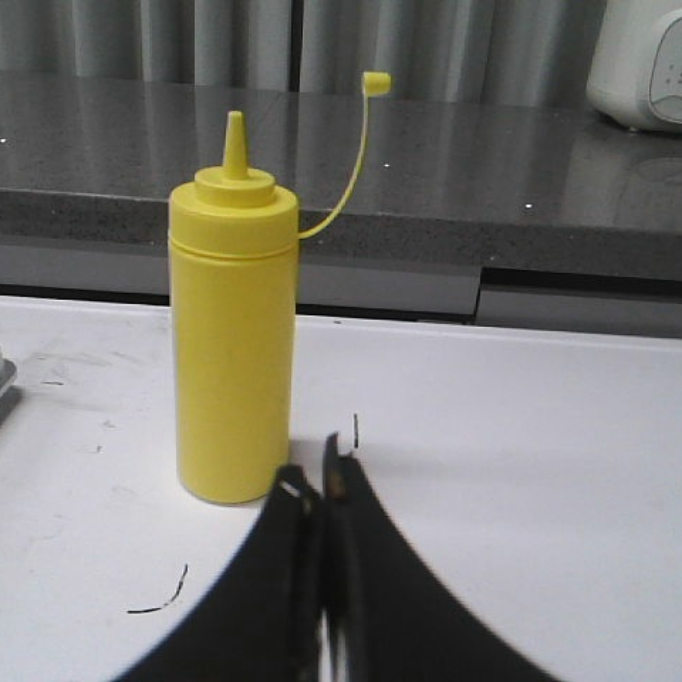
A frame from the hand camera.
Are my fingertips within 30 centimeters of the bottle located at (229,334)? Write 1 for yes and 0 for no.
1

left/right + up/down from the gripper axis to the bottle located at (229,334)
4.1 centimeters to the left, 4.9 centimeters down

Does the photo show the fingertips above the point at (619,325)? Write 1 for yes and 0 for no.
0

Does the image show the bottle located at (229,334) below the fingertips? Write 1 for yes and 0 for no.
0

